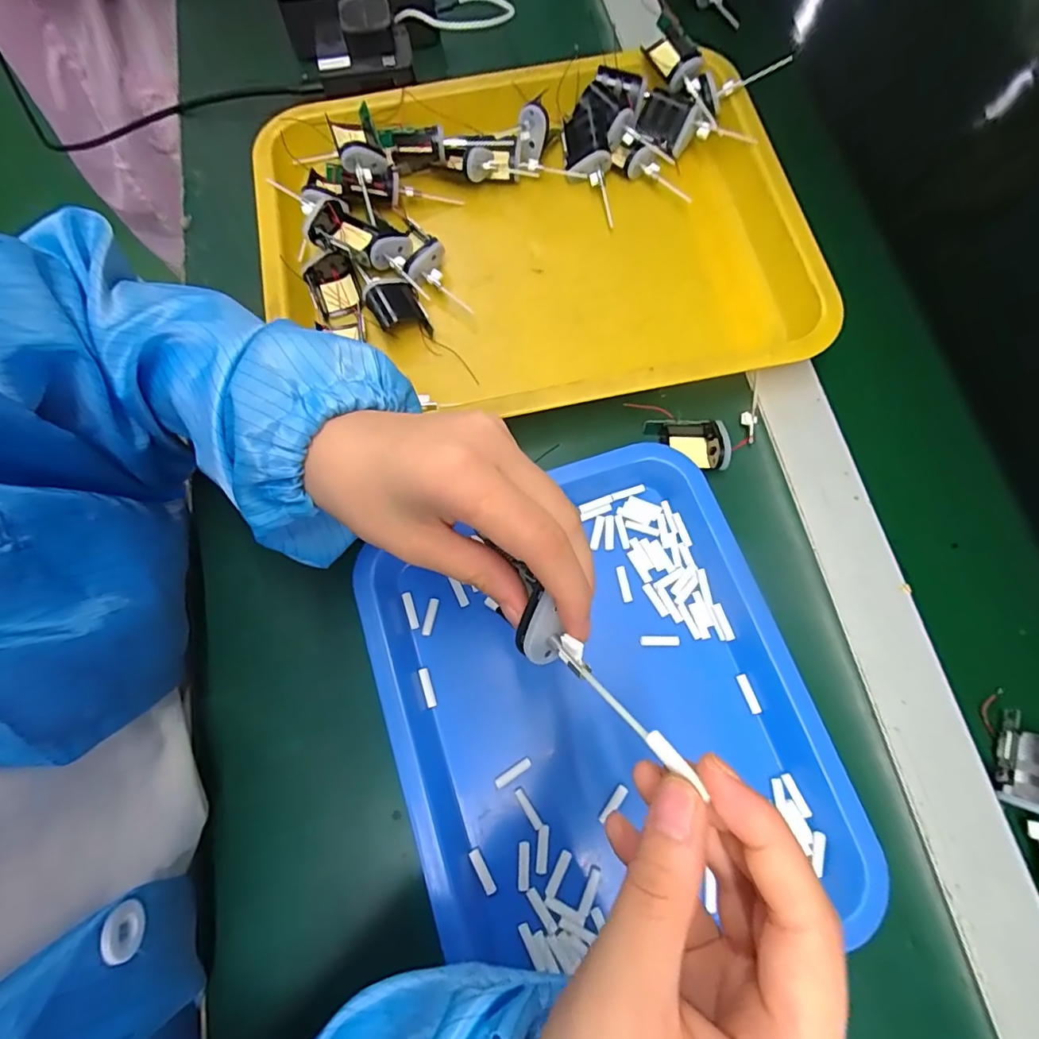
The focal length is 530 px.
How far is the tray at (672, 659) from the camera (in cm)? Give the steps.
Edges: (359, 555), (874, 932)
Actual span ≈ 36.5 cm
Apparent span = sqrt((874 - 359)^2 + (932 - 555)^2) = 638 px
Depth = focal length * actual span / apparent span = 530 * 36.5 / 638 = 30.3 cm
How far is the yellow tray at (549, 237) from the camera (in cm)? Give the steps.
Edges: (263, 307), (804, 215)
Actual span ≈ 41.0 cm
Apparent span = sqrt((804 - 263)^2 + (307 - 215)^2) = 549 px
Depth = focal length * actual span / apparent span = 530 * 41.0 / 549 = 39.6 cm
